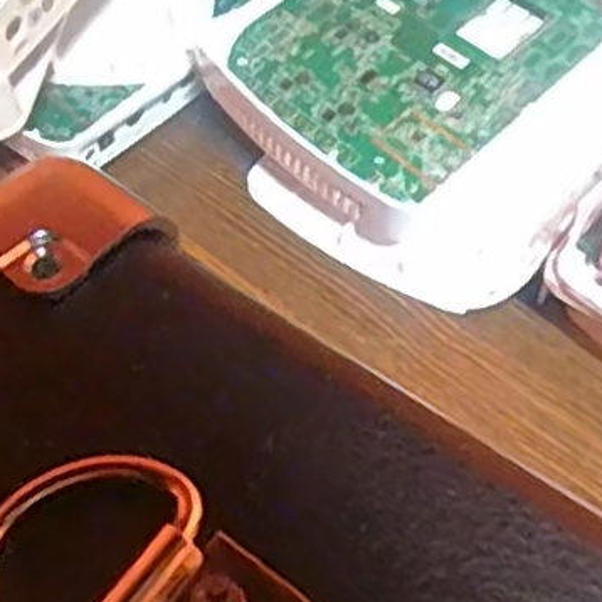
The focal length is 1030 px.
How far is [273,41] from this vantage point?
0.426m

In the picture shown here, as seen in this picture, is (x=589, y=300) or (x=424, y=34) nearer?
(x=589, y=300)

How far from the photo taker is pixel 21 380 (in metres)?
0.145

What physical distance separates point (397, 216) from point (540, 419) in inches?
3.40

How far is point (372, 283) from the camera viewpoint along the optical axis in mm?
412

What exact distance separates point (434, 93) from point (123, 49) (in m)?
0.139

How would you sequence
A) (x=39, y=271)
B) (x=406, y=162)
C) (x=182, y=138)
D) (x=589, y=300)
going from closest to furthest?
(x=39, y=271)
(x=589, y=300)
(x=406, y=162)
(x=182, y=138)

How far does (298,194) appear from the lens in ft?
1.414

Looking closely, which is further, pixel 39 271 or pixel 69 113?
pixel 69 113

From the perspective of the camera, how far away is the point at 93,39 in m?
0.455

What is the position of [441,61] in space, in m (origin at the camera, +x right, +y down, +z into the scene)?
(0.058, -0.099, 0.426)

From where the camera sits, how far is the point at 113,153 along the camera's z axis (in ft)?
1.404

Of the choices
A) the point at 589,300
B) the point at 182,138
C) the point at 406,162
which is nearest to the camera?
the point at 589,300

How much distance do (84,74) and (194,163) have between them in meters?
0.067

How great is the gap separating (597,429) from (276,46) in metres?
0.194

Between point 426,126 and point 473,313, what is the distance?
0.247 feet

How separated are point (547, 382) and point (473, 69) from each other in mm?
133

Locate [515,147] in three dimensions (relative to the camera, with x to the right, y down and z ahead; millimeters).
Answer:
(79, -57, 386)

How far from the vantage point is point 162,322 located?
0.521ft

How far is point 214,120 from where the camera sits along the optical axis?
0.456 m

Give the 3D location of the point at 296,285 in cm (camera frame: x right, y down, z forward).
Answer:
(-0.2, -0.6, 40.5)

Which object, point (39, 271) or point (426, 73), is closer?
point (39, 271)

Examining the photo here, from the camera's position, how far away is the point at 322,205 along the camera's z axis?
0.419 metres
